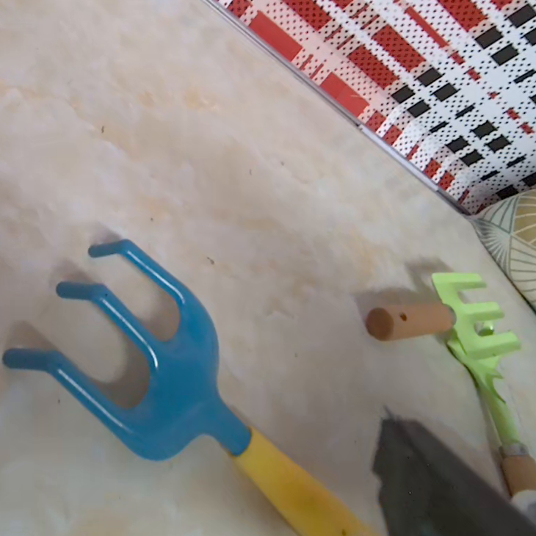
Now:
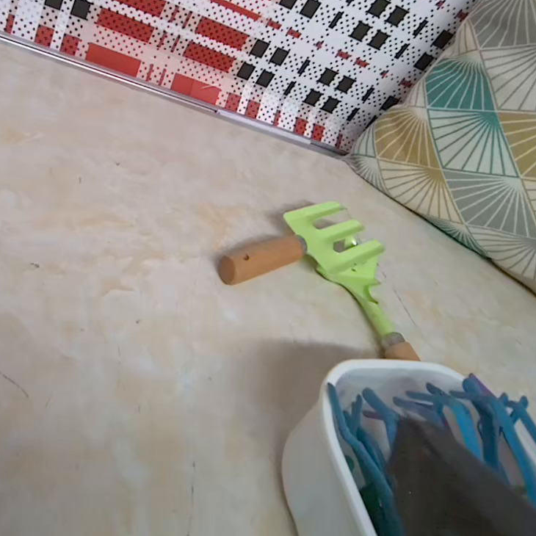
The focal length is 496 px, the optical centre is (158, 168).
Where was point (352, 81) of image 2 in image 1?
[507, 143]
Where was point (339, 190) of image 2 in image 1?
[466, 256]
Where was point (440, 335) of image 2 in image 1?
out of view
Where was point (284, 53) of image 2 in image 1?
[452, 90]
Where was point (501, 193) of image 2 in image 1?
out of view
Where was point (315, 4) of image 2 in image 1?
[512, 53]
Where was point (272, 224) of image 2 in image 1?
[410, 277]
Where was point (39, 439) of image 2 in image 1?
[210, 468]
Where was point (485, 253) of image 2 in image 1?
out of view
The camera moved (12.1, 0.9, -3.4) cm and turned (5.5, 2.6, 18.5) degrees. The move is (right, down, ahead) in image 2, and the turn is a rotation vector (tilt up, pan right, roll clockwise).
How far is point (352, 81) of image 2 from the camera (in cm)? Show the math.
In image 1: (507, 143)
Lens distortion: small, but non-square pixels can throw off triangulation
Estimated depth: about 67.9 cm
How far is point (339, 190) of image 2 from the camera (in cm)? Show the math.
In image 1: (466, 256)
Lens distortion: small, but non-square pixels can throw off triangulation
Estimated depth: about 59.9 cm
